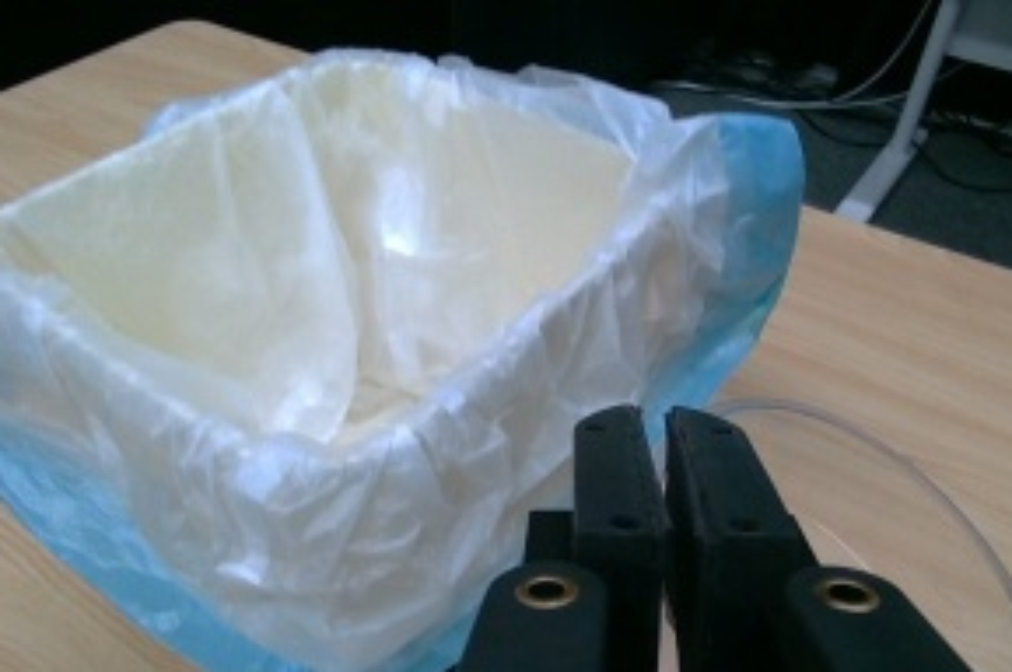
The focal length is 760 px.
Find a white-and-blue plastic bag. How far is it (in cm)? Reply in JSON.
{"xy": [292, 327], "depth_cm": 29.7}
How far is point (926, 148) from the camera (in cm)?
180.3
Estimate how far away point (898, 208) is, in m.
1.635
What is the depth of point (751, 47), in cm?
203.1
